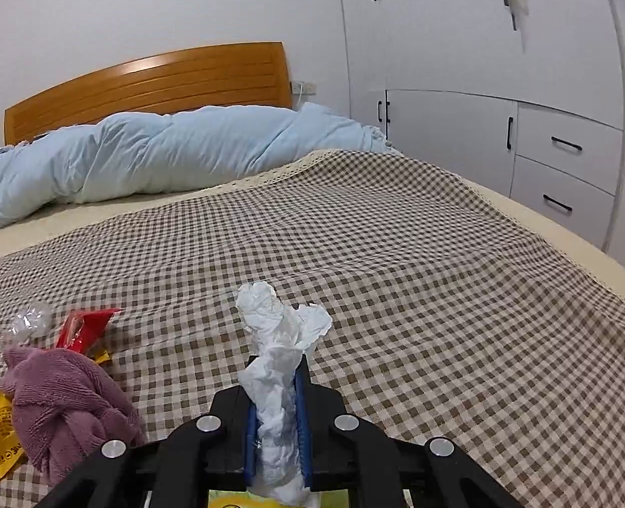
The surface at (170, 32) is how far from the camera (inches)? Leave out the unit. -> 52.1
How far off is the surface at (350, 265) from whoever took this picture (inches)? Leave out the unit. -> 13.0
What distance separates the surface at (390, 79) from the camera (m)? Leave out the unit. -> 1.473
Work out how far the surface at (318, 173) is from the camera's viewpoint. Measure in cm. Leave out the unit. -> 65.3
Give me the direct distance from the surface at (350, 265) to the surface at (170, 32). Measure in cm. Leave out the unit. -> 185.4
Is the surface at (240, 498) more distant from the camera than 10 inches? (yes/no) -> no
